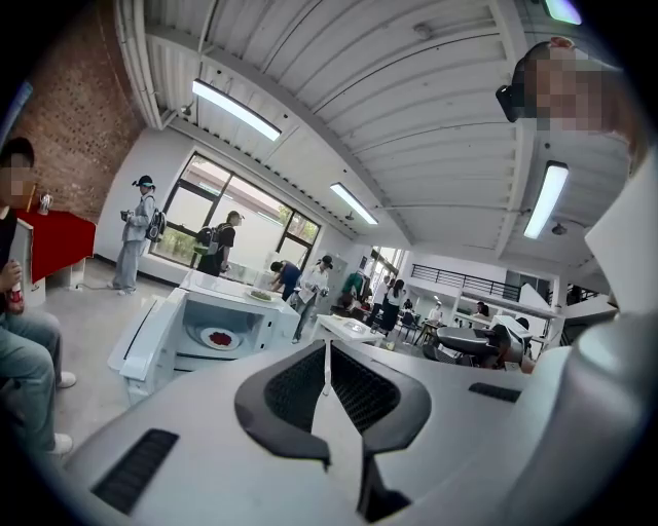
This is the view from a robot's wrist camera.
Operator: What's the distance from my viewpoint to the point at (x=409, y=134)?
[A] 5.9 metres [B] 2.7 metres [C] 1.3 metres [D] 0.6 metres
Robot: [C]
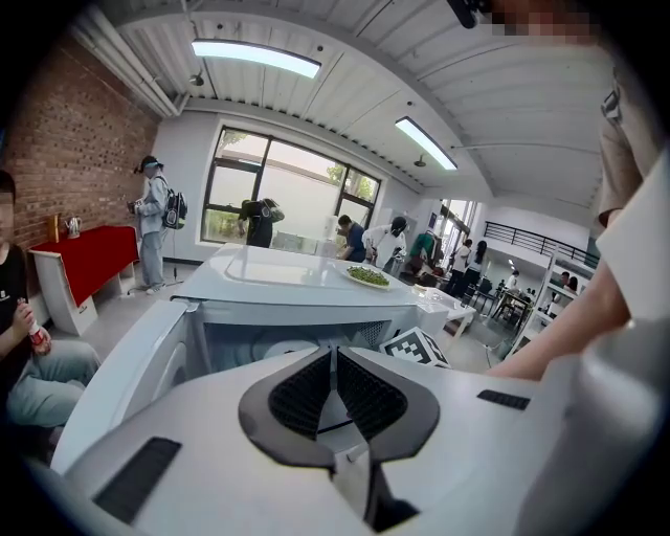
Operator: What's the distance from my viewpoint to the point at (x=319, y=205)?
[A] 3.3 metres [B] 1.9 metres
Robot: [A]
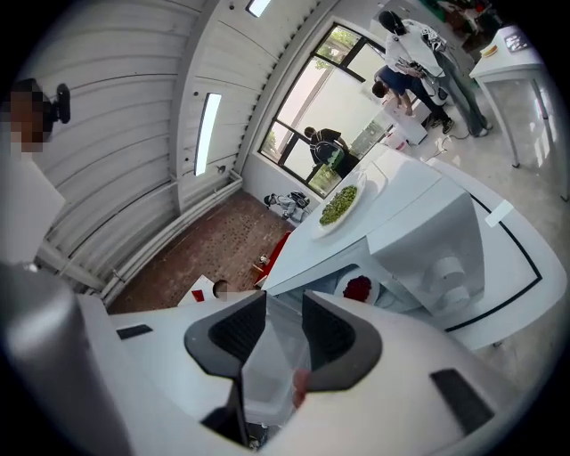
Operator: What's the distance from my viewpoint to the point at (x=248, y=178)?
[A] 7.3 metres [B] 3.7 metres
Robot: [B]
